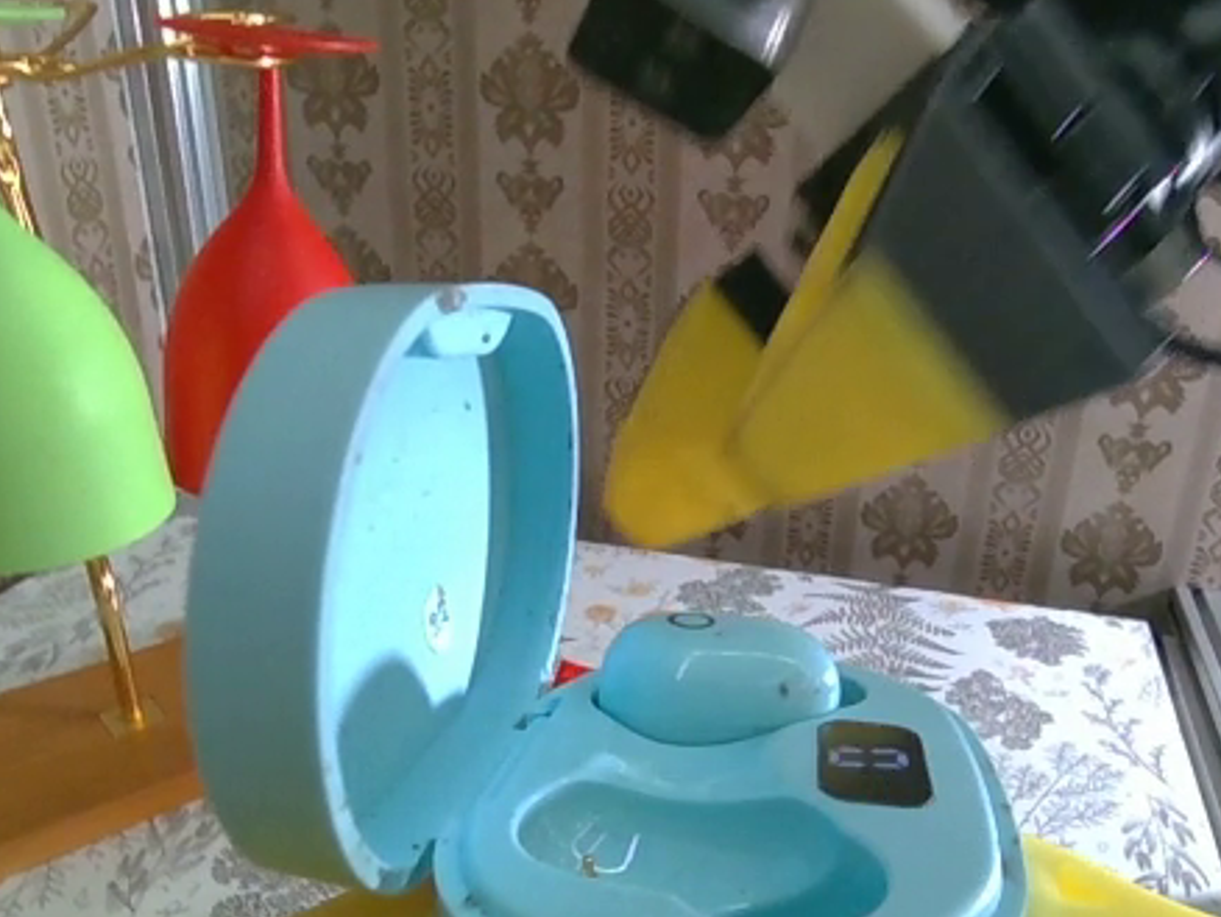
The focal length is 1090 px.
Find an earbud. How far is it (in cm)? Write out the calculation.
Location: (689, 678)
Edges: (600, 678), (837, 678)
Size in the image = 837 − 600 = 237 px
True size ≈ 2.3 cm
Depth = focal length × true size ÷ size in the image = 1090 × 2.3 ÷ 237 = 10.6 cm
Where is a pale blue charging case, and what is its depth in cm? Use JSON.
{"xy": [726, 865], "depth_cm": 8.5}
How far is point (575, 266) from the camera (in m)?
0.750
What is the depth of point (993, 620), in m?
0.700
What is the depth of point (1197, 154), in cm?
23.0
